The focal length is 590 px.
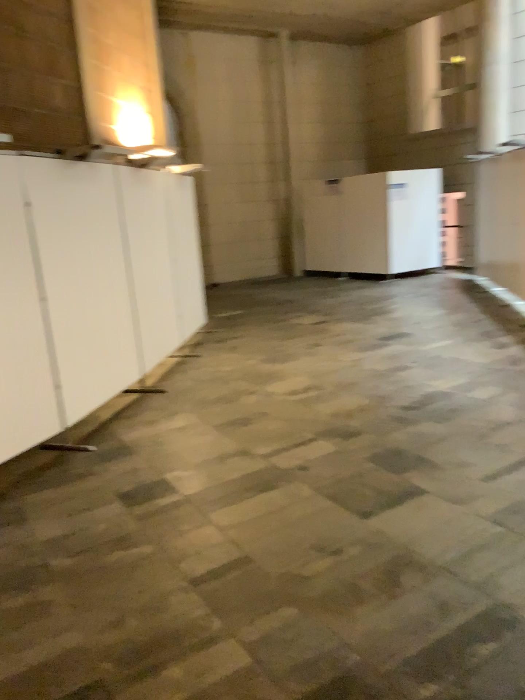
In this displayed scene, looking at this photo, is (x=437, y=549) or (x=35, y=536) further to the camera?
(x=35, y=536)

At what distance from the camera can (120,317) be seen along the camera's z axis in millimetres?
4785

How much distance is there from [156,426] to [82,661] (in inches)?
90.0

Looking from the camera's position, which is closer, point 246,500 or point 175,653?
point 175,653

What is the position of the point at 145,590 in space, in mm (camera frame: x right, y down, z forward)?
(-497, 1016, 2451)

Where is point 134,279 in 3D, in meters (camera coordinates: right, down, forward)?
(-1.10, -0.59, 4.99)

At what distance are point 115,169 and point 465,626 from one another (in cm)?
401

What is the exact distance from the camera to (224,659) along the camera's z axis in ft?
6.70

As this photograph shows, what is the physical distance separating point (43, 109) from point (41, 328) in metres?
1.71

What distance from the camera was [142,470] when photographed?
3.61m

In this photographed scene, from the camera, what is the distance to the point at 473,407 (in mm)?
4199

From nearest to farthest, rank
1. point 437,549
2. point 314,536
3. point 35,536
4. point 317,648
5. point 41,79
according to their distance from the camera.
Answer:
point 317,648, point 437,549, point 314,536, point 35,536, point 41,79

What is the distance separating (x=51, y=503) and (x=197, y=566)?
1.12m

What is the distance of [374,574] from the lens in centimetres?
244

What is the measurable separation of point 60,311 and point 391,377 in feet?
8.85

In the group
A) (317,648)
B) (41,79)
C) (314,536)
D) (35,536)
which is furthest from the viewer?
(41,79)

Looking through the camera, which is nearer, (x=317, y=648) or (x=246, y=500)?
(x=317, y=648)

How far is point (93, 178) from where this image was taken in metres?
4.37

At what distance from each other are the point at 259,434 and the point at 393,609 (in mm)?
1911

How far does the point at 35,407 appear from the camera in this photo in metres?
3.78

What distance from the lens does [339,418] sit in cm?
420

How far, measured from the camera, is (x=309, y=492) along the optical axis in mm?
3180

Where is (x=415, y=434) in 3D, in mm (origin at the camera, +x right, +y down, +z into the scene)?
(992, 567, 3822)
